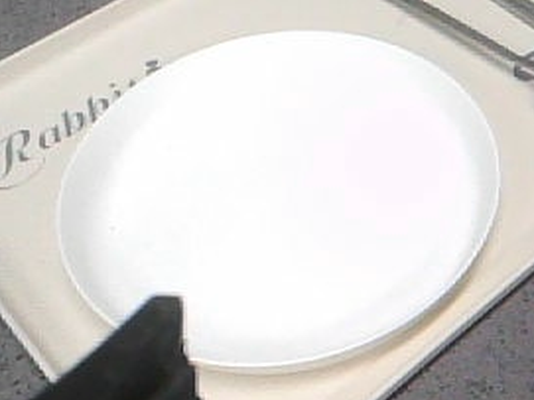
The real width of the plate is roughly 7.1 inches.
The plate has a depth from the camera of 16.5 inches.
